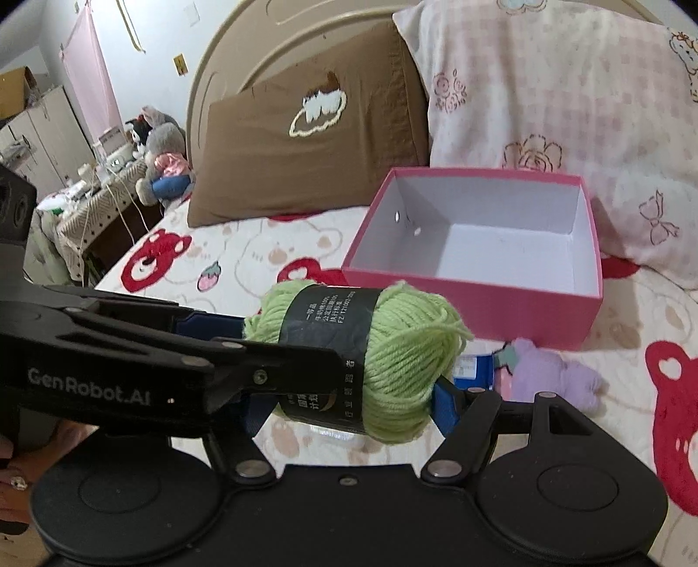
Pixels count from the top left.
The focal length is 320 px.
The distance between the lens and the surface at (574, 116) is 312 millimeters.
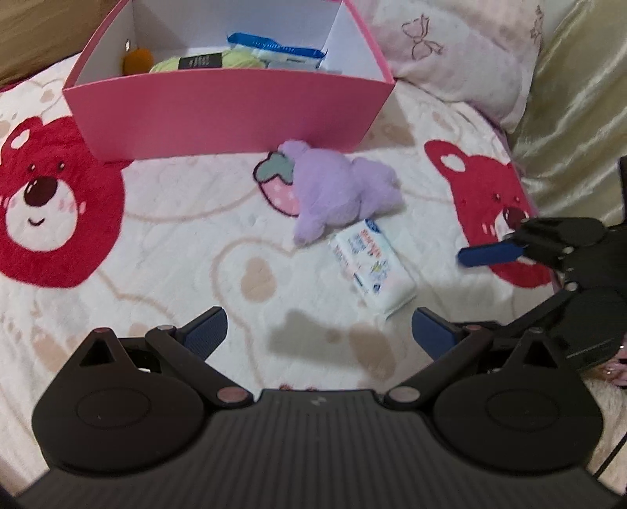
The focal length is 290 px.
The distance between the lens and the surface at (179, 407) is 52 millimeters.
